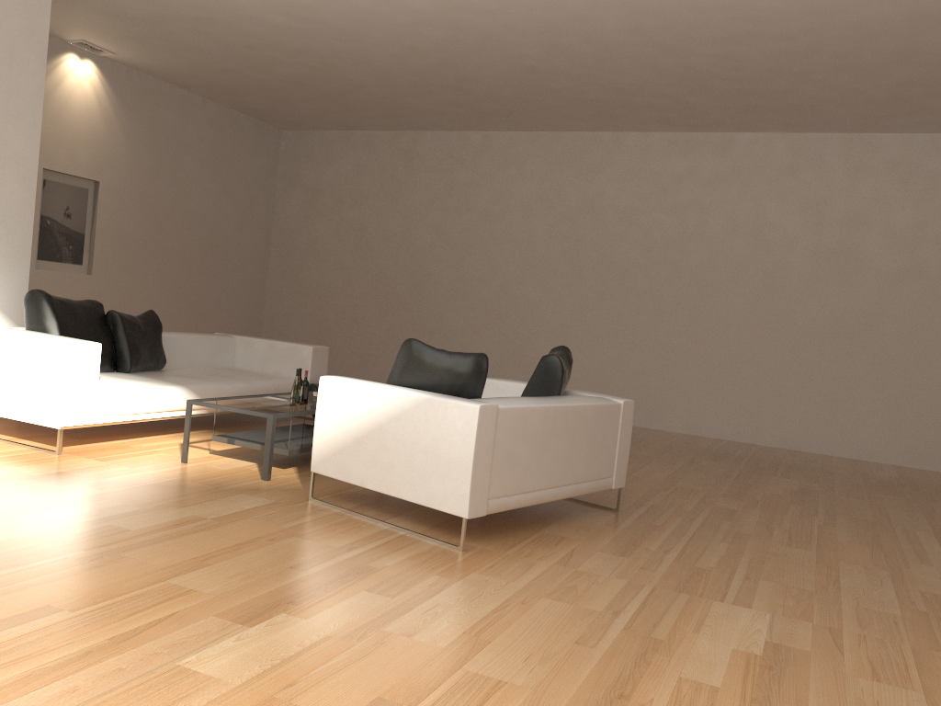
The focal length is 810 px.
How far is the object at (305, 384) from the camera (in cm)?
588.2
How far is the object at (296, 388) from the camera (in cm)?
577.6
